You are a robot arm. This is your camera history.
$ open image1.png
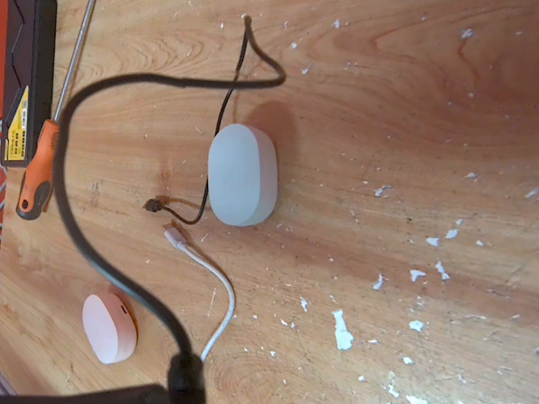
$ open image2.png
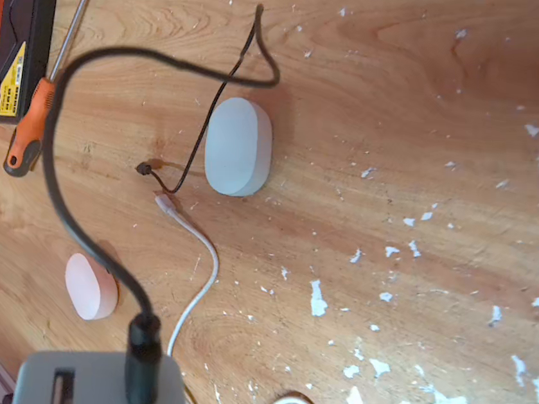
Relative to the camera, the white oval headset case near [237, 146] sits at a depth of 11.2 in.
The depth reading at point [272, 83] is 11.9 in.
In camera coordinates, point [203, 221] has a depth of 12.7 in.
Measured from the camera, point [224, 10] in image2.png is 12.9 in away.
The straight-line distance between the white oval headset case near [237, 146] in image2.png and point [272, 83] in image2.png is 2.0 in.
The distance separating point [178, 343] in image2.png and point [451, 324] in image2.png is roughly 7.1 in.
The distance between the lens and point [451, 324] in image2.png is 9.6 in.
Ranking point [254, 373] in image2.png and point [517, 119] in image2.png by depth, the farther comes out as point [254, 373] in image2.png.
